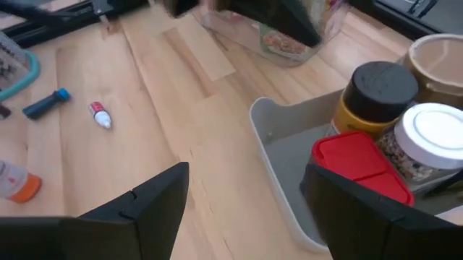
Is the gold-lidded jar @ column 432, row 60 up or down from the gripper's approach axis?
up
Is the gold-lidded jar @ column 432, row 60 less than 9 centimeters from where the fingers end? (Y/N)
N
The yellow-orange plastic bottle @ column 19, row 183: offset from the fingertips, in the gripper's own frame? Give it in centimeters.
left by 25.1, down by 9.4 and forward by 13.3
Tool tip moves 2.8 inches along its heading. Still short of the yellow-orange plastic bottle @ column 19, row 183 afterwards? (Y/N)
Y
